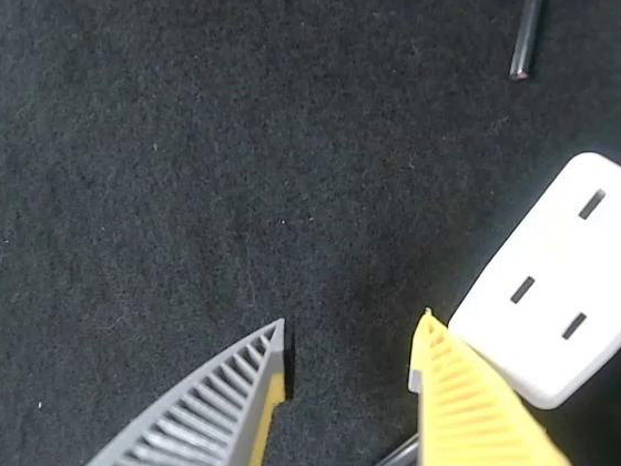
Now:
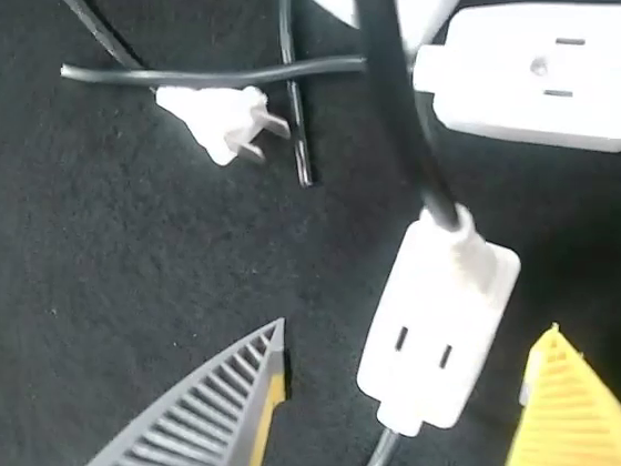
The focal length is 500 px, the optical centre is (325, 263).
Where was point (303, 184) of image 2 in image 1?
[513, 75]
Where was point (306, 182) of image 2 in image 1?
[519, 73]
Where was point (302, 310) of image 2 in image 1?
[454, 227]
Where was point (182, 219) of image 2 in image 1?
[342, 82]
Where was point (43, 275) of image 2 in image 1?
[161, 107]
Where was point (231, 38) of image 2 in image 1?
out of view
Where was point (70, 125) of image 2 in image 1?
out of view
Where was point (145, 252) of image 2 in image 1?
[285, 110]
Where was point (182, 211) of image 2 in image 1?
[345, 73]
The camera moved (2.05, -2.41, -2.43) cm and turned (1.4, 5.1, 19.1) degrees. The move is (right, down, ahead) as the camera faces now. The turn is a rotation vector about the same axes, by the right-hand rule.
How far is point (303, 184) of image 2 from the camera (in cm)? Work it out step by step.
Same point in image 1: (513, 75)
Lens distortion: small
Without the rotation = (513, 75) rotated by (-1.4, -5.1, -19.1) degrees = (396, 51)
Parallax in y = 51 - 184 = -133 px
Pixels from centre = 51 - 263 = -212 px
Depth = (focal length · move down - pixels from centre · move ahead) / parallax = (500 · (-2.41) - (-212) · (-2.43)) / (-133) = (-1205 - 515.16) / (-133) = -1720.16 / (-133) = 12.9 cm
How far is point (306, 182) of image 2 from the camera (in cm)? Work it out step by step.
Same point in image 1: (519, 73)
Lens distortion: small
Without the rotation = (519, 73) rotated by (-1.4, -5.1, -19.1) degrees = (401, 47)
Parallax in y = 47 - 182 = -135 px
Pixels from centre = 47 - 263 = -216 px
Depth = (focal length · move down - pixels from centre · move ahead) / parallax = (500 · (-2.41) - (-216) · (-2.43)) / (-135) = (-1205 - 524.88) / (-135) = -1729.88 / (-135) = 12.8 cm
